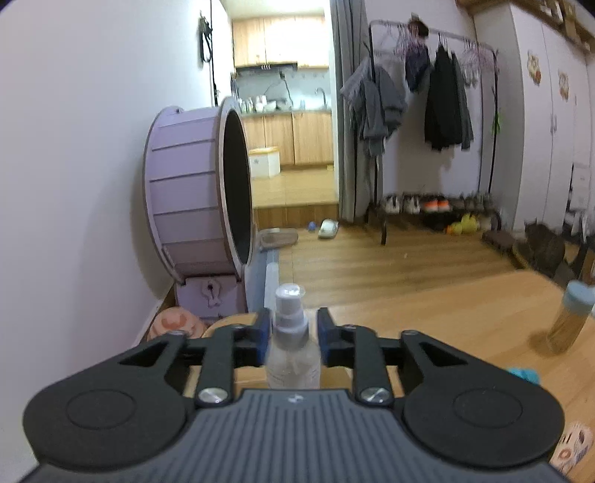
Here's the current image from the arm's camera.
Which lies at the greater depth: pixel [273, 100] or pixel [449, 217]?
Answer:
Pixel [273, 100] is farther.
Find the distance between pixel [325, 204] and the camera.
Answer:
That's 203 cm.
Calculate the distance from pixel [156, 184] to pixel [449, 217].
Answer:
~191 cm
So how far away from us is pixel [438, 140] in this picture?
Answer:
Roughly 164 cm from the viewpoint.
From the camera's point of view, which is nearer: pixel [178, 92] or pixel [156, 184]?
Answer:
Looks like pixel [156, 184].
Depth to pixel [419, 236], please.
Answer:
Its depth is about 180 cm.
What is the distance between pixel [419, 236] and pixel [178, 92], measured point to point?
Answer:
It comes to 181 cm.
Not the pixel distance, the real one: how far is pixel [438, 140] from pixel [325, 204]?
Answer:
~97 cm
